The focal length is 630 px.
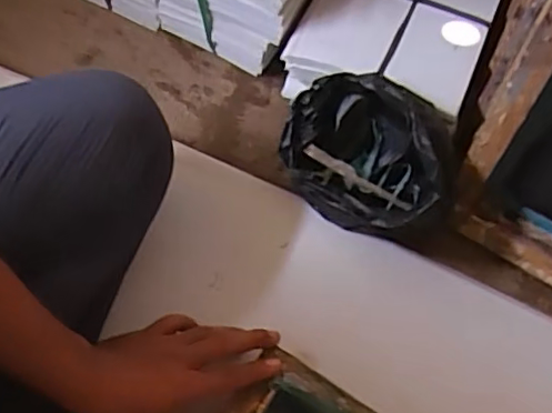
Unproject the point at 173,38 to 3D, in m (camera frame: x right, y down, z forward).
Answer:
(-0.130, -0.214, 0.803)

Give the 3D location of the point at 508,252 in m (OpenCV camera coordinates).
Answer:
(0.241, 0.048, 0.664)

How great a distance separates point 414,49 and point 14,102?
16.39 inches

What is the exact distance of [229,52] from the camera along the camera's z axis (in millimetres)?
776

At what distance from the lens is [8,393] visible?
18.87 inches

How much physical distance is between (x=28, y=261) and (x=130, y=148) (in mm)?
118

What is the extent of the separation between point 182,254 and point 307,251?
0.127 metres

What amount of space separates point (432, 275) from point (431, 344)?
2.69 inches

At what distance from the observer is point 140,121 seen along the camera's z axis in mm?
520

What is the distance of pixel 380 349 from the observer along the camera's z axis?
62.7 cm

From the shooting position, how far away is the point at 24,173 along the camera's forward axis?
0.482 metres

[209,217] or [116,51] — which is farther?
[116,51]

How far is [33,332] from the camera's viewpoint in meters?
0.452

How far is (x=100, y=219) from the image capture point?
0.491m

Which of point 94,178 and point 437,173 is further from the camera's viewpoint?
point 437,173

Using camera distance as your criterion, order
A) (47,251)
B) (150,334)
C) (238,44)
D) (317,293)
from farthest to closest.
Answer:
(238,44) > (317,293) > (150,334) > (47,251)

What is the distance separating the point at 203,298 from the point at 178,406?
13.7 cm

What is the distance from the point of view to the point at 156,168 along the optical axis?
508 mm

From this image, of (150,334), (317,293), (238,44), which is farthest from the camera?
(238,44)

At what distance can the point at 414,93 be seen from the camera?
644mm

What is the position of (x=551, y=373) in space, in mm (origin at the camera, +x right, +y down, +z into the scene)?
(253, 154, 591)

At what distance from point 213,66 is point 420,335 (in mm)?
412
